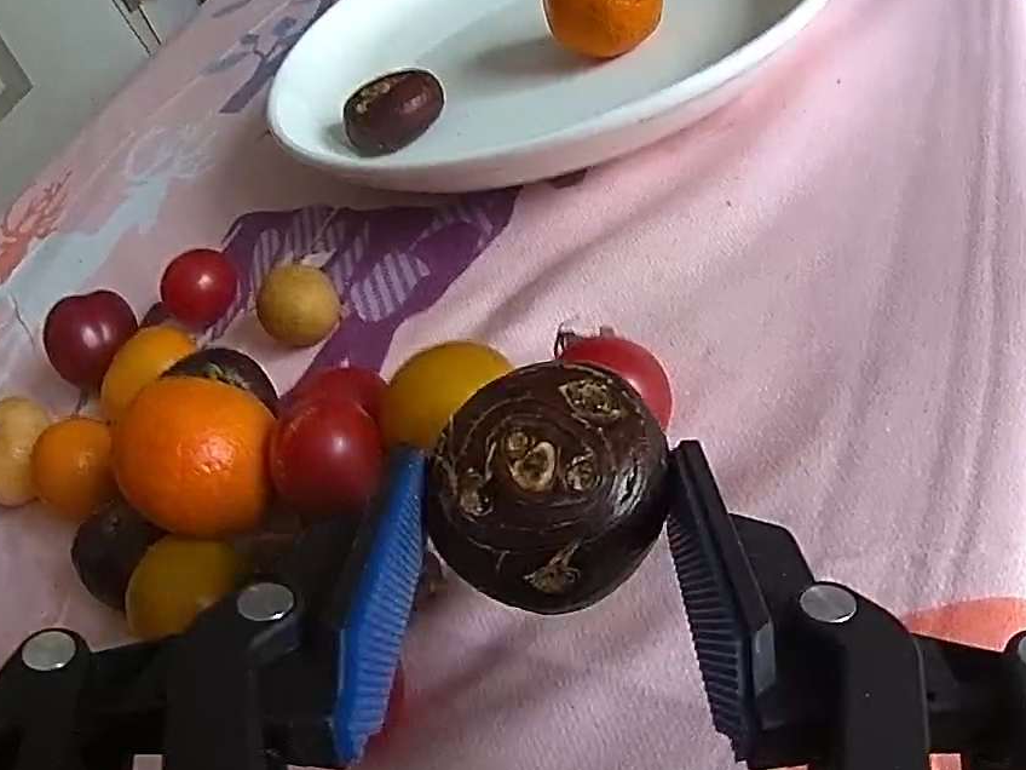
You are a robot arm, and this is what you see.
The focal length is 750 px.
Is the dark brown knobby round fruit near (547,473)'s width under 0.05 m? Answer yes or no.
yes
how far is it the red tomato near (326,446) to the dark brown knobby round fruit near (547,473)
approx. 0.07 m
Is it the dark brown knobby round fruit near (547,473) or the red tomato near (326,446) that's closer to the camera?
the dark brown knobby round fruit
